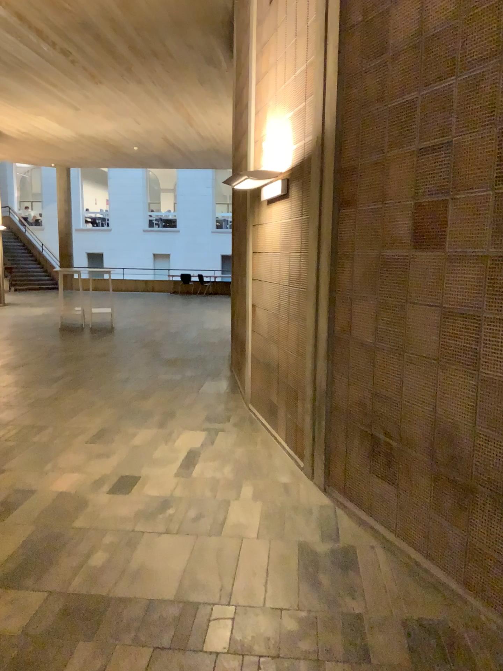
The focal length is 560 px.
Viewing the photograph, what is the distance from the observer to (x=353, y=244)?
327 centimetres

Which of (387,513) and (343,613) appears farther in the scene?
(387,513)

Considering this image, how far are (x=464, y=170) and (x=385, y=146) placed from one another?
63cm

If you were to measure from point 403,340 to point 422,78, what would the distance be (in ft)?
4.15

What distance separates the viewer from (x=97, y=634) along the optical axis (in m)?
2.28

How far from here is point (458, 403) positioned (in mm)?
2508

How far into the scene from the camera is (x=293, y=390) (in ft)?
13.8

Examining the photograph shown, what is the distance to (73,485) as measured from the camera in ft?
12.1

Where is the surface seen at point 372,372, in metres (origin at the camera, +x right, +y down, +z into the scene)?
(0.67, 0.22, 3.13)

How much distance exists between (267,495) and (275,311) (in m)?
1.59

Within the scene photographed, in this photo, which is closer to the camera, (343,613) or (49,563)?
(343,613)

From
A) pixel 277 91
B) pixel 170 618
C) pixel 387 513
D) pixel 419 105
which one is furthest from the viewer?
pixel 277 91

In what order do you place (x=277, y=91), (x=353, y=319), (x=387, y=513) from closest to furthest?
1. (x=387, y=513)
2. (x=353, y=319)
3. (x=277, y=91)

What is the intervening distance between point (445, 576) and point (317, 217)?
7.38ft

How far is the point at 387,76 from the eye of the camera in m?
2.90

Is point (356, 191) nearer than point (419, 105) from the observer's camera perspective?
No

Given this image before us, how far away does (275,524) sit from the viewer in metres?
3.24

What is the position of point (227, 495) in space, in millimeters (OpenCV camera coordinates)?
(-159, 1043, 3607)

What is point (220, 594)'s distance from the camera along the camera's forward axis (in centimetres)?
256

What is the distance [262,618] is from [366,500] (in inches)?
41.9

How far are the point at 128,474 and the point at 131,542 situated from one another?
3.01ft

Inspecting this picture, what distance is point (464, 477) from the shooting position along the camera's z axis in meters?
2.49

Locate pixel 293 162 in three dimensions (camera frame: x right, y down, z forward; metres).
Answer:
(0.29, -1.22, 3.98)
